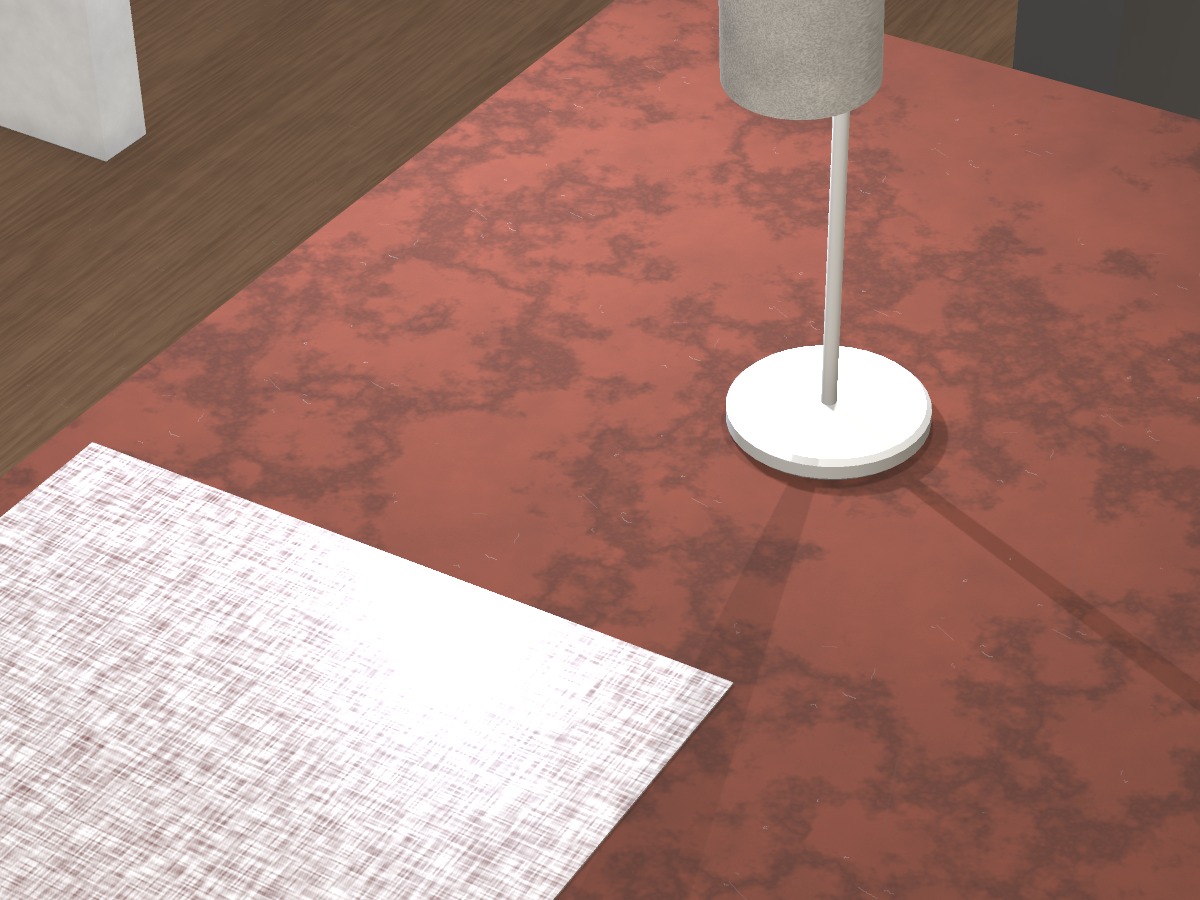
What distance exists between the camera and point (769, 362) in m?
1.605

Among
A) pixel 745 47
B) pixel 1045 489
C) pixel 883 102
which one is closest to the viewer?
pixel 745 47

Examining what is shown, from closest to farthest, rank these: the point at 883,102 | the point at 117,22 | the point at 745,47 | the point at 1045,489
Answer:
the point at 745,47 < the point at 1045,489 < the point at 883,102 < the point at 117,22

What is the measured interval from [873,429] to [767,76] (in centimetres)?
37.7

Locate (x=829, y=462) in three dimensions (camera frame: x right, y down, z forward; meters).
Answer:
(0.123, 0.007, 1.532)

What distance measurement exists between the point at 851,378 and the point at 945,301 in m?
0.116

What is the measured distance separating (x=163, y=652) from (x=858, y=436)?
393 millimetres

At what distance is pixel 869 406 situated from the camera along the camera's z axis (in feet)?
5.151

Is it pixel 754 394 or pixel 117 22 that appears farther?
pixel 117 22

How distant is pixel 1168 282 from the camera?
169.0 centimetres

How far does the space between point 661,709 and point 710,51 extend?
66.4 cm

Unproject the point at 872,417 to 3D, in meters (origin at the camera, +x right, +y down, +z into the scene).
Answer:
(0.149, -0.018, 1.562)

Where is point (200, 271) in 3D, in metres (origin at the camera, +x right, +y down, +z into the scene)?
(-0.414, -0.185, 2.958)

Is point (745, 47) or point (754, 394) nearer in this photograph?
point (745, 47)

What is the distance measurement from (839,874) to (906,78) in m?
0.740

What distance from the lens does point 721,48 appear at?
1235 millimetres

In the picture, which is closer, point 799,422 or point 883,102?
point 799,422

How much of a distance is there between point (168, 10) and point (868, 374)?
6.568 feet

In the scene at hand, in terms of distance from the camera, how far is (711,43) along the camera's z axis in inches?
76.06

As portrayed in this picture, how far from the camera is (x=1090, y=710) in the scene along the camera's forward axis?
4.558 ft

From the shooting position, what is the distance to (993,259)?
1.713m

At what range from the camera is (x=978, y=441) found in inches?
61.66

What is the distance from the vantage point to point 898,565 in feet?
4.858
